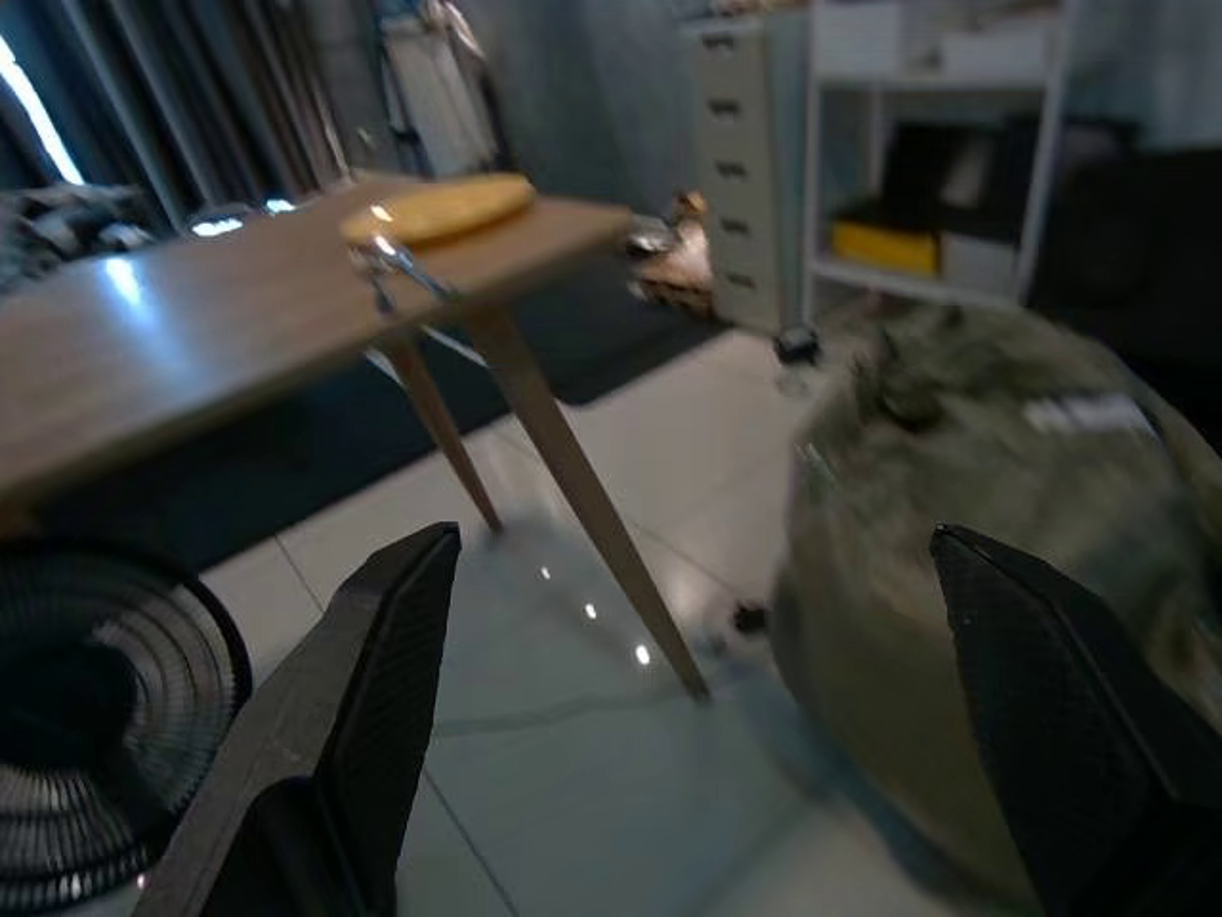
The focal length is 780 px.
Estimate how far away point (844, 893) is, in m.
0.847
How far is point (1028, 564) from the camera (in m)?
0.094
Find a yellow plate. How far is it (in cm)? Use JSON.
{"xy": [440, 211], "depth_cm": 84.0}
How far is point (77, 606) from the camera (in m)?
0.720
